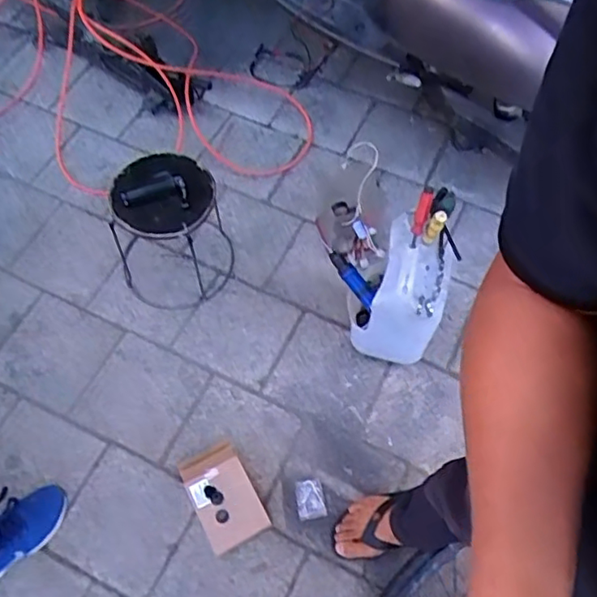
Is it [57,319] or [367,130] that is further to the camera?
[367,130]

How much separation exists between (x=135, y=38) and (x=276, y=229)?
58.2 centimetres

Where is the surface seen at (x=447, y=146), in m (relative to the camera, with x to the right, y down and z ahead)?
(0.420, -0.429, 1.698)

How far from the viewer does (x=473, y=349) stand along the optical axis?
1.269 feet

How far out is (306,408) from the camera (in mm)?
1371

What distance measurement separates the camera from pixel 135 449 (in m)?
1.315

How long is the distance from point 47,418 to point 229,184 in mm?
719

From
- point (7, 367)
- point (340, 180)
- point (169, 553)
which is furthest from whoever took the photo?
point (340, 180)

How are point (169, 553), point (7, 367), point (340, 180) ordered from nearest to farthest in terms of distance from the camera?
point (169, 553)
point (7, 367)
point (340, 180)

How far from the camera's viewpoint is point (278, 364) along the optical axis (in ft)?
4.650

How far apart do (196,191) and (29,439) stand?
651 mm

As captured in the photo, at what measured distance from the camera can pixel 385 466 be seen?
131.8 cm

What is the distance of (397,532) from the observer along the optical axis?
1.210 m

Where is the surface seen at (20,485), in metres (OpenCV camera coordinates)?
(-0.580, 0.390, 1.255)

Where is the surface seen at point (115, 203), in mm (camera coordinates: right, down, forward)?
(-375, -195, 1233)

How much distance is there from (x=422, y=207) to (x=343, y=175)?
45.3 centimetres

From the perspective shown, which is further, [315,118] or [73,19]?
[315,118]

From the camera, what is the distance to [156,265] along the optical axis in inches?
58.23

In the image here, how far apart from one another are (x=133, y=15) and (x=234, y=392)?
0.939 m

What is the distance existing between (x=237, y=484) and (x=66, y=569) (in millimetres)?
374

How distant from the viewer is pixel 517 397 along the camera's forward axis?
1.163 feet

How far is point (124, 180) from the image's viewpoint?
1235mm

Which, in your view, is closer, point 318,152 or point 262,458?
point 262,458
